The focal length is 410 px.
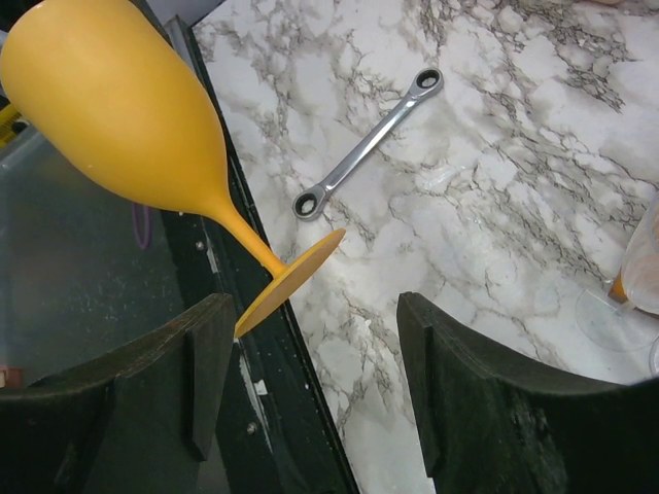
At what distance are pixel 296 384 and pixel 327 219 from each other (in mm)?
184

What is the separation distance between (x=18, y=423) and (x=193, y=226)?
527 millimetres

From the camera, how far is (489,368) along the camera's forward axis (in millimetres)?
77

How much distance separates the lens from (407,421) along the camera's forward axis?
36.6 cm

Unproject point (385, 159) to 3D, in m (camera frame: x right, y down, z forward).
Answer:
(0.061, -0.103, 0.460)

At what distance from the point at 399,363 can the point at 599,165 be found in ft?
0.854

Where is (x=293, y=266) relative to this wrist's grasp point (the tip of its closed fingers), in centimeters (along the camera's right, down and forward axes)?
(-1.0, -1.3, 1.9)

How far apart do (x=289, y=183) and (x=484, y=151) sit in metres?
0.230

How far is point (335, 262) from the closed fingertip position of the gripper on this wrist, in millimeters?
297

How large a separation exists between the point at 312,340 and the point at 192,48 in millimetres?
548

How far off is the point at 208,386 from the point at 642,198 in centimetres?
38.7

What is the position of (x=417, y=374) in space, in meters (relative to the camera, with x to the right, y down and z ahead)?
(0.026, 0.038, 0.122)

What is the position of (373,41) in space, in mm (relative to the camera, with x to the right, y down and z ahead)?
(53, -270, 523)

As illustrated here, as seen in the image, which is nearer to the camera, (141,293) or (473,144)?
(473,144)

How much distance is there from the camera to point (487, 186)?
402mm

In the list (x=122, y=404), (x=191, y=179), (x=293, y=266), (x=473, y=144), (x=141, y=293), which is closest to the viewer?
(x=122, y=404)

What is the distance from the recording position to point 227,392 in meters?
0.448

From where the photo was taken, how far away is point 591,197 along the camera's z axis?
14.17 inches

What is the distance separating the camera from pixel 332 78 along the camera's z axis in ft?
1.745

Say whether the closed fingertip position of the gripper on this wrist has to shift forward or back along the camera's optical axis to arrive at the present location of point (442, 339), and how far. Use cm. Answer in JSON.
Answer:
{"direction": "back", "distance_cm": 5.3}

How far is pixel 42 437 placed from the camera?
0.052m

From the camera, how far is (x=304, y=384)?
41.9cm

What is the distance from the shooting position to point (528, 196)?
383 mm

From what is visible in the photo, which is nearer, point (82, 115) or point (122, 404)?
point (122, 404)

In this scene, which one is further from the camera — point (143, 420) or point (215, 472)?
point (215, 472)

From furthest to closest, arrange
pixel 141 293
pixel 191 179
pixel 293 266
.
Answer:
pixel 141 293 > pixel 191 179 > pixel 293 266

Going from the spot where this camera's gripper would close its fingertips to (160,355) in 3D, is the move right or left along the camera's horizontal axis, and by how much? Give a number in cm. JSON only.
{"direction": "left", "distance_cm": 3.1}
